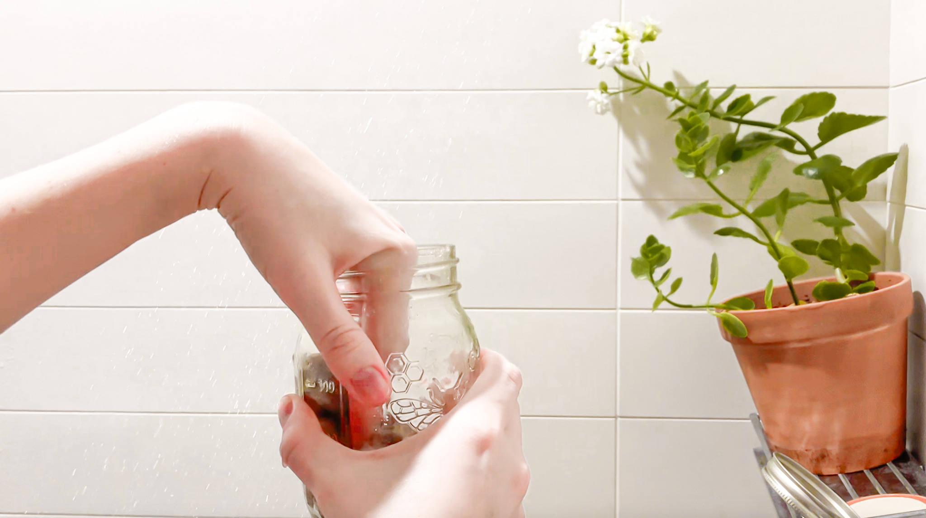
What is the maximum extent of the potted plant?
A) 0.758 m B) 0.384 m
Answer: B)
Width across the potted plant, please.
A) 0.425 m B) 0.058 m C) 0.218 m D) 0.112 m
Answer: C)
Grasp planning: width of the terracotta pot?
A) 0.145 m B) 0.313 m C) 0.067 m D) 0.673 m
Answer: A)
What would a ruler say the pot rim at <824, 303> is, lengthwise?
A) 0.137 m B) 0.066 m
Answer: A)
